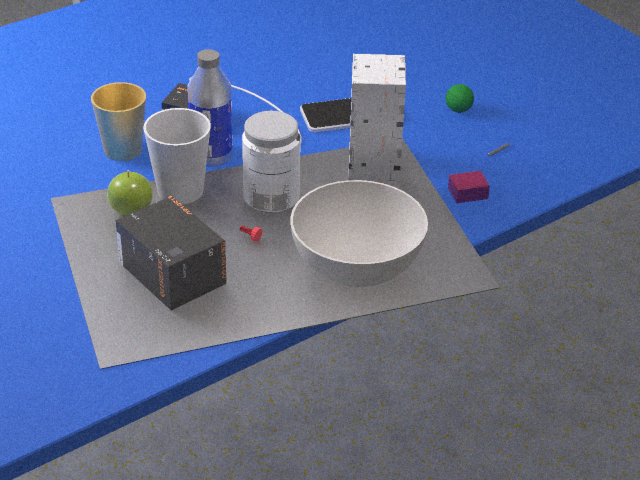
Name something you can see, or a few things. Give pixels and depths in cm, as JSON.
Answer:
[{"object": "jar", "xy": [271, 161], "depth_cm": 184.0}, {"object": "cup", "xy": [178, 160], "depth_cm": 185.3}]

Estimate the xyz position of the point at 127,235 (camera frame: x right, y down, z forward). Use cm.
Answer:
(-24.1, -0.6, 175.5)

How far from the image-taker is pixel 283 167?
1.851 meters

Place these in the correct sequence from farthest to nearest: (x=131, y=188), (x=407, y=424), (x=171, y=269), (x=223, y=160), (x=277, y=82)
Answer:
1. (x=407, y=424)
2. (x=277, y=82)
3. (x=223, y=160)
4. (x=131, y=188)
5. (x=171, y=269)

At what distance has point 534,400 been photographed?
113.88 inches

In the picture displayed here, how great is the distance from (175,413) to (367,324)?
0.486m

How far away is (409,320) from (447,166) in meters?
1.121

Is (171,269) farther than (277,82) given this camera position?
No

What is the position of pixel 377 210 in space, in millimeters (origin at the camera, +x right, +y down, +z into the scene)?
(76, -39, 1845)

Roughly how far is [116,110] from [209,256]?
14.71 inches

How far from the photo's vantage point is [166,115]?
1.902 metres

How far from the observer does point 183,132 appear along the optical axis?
6.297 ft

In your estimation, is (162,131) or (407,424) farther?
(407,424)

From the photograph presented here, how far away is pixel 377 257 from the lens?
1822 mm

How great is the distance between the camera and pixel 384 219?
6.045 feet

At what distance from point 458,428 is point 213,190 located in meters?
1.083

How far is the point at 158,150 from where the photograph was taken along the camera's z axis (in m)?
1.849

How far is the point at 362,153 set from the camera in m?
1.853
